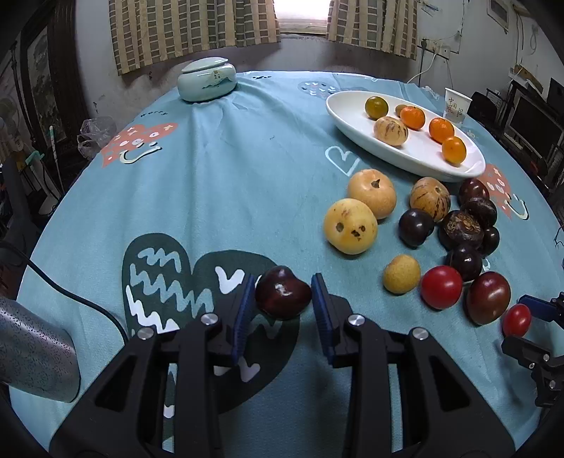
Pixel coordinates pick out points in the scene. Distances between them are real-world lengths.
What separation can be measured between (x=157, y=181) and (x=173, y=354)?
196 mm

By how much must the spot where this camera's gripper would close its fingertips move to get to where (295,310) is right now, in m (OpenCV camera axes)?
(0.008, 0.014, -0.017)

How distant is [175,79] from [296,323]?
4.093 ft

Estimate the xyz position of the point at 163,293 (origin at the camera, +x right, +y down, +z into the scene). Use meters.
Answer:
(-0.081, 0.048, 0.127)

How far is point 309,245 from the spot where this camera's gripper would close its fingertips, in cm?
3.8

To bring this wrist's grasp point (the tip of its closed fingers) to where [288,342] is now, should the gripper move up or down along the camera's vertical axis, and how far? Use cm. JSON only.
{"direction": "down", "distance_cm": 3.3}

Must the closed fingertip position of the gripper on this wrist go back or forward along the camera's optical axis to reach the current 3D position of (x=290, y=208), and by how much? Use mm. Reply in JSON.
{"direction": "forward", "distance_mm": 50}

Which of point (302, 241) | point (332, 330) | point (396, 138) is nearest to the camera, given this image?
point (332, 330)

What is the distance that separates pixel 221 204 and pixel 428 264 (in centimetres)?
18.2

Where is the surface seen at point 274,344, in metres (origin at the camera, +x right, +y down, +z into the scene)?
(-0.004, 0.069, 0.109)

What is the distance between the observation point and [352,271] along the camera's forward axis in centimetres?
14.2

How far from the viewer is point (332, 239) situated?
144 mm

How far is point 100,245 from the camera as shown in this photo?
0.489ft

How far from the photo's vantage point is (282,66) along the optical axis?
873 millimetres

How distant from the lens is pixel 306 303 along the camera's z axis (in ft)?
0.38

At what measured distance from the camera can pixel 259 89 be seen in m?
0.39

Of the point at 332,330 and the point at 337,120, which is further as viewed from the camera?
the point at 337,120

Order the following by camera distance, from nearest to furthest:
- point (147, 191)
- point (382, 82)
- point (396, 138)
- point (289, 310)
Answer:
point (289, 310) → point (147, 191) → point (396, 138) → point (382, 82)

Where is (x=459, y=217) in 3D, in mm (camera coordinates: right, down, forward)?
(157, -5, 144)

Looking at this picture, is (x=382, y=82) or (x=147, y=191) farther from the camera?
(x=382, y=82)

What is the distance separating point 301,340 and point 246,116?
1.028 ft

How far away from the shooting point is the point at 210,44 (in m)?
0.68

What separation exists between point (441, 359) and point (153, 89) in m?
1.37

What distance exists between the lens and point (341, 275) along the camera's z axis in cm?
14.1

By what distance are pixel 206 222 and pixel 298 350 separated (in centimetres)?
11.8

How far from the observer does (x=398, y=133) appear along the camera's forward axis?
0.22 meters

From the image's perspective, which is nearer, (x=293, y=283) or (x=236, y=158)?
(x=293, y=283)
